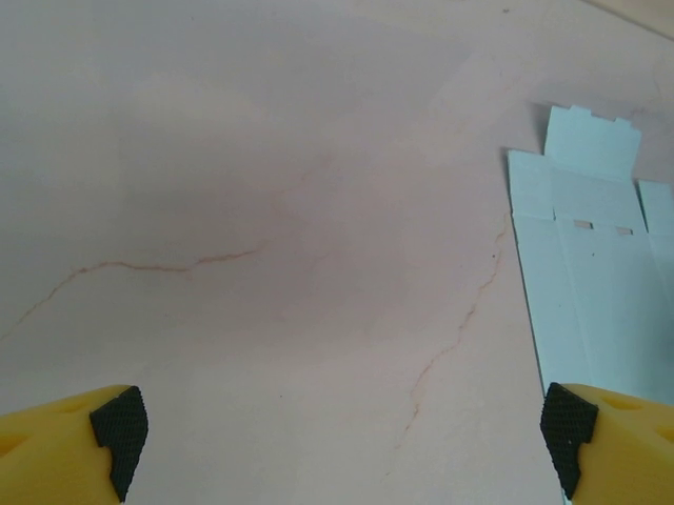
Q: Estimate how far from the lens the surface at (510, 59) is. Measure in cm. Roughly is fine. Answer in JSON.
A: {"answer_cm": 32}
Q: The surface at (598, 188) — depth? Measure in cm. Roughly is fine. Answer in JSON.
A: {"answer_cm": 31}
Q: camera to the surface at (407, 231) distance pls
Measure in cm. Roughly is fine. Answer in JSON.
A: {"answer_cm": 23}
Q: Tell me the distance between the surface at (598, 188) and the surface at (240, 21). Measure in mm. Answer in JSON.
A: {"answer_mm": 277}
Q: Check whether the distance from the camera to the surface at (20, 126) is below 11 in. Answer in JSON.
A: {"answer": true}
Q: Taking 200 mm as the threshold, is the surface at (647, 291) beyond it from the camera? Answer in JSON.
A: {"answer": true}
